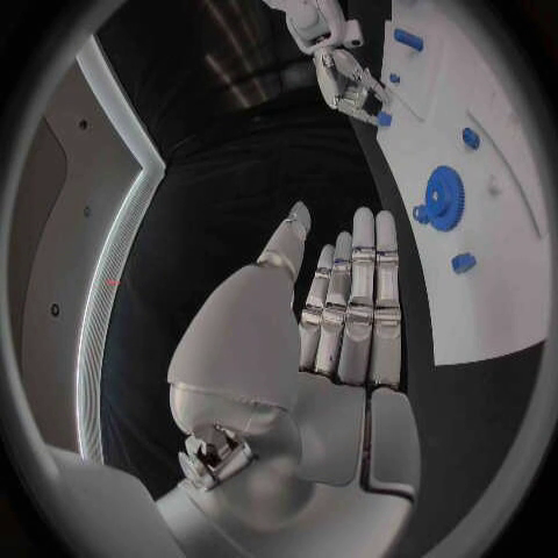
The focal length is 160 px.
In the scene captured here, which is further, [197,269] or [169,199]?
[169,199]

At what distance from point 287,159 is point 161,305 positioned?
995mm

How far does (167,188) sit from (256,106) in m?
0.924

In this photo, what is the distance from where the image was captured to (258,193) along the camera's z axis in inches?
31.72

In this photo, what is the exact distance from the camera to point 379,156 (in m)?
0.267

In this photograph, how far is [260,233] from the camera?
2.386 feet

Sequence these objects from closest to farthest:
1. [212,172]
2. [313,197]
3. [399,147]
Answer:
[399,147] → [313,197] → [212,172]

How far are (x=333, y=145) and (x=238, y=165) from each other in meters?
0.608

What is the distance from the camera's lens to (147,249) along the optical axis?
925mm

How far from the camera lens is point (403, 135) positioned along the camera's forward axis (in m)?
0.165

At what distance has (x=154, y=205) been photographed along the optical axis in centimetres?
109.9

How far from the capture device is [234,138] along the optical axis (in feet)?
3.464

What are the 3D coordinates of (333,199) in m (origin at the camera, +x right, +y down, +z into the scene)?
(0.242, -0.304, 0.694)

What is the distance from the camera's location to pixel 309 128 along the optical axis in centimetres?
90.4

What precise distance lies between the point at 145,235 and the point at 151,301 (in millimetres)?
556

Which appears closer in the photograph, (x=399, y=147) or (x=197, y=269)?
(x=399, y=147)

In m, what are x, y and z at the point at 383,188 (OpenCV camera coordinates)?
(0.215, -0.154, 0.276)

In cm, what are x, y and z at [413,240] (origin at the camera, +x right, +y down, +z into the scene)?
(20.2, -4.9, 19.2)

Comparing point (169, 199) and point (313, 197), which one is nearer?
point (313, 197)

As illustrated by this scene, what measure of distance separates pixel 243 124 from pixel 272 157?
1.423 ft

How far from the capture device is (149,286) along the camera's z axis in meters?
0.803

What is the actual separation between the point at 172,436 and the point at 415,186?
39.91 inches

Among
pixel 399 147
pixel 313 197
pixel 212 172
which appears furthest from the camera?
pixel 212 172
